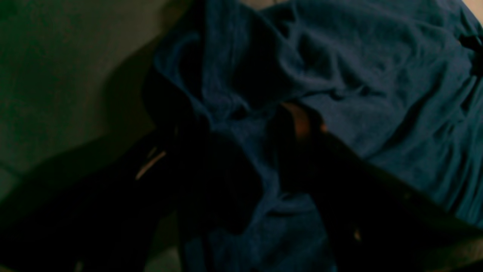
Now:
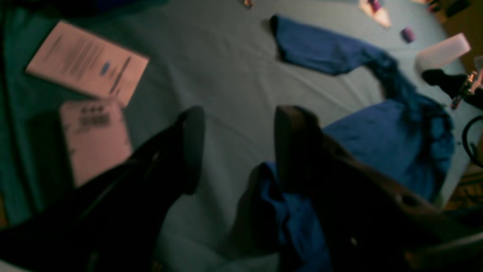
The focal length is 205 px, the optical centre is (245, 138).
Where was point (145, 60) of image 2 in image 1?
out of view
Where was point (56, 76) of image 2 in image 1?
out of view
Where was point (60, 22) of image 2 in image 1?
out of view
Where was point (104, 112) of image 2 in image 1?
out of view
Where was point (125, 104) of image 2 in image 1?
out of view
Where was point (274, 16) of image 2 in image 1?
out of view
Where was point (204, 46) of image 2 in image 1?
out of view
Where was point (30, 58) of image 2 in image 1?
out of view
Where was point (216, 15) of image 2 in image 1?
out of view
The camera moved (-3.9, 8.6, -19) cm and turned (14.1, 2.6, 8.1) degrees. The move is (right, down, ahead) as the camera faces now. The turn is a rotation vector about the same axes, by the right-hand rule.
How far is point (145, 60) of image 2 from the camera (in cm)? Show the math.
Match in image 1: out of view, so can't triangulate
Depth ≈ 25.5 cm
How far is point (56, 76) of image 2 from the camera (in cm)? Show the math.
Match in image 1: out of view, so can't triangulate
Depth ≈ 20.7 cm
